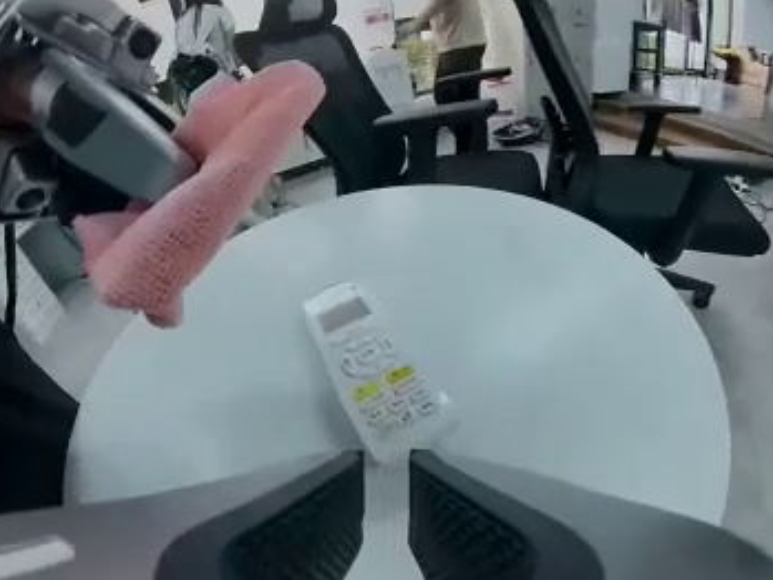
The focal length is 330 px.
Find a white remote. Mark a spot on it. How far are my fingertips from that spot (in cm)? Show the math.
Where the fingertips would meet: pixel (370, 445), depth ≈ 10.7 cm
White remote: pixel (390, 404), depth ≈ 17.0 cm
Ahead = object depth - fingertip depth = 17.0 - 10.7 = 6.3 cm
Right of the fingertips ≈ 0.7 cm
Down from the fingertips ≈ 0.8 cm
Total distance = √(ahead² + right² + down²) = √(6.3² + 0.7² + 0.8²) = 6.4 cm
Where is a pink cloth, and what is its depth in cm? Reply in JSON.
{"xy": [145, 255], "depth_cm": 8.9}
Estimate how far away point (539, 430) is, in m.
0.167
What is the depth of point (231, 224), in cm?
10.4
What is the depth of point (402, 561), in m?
0.127
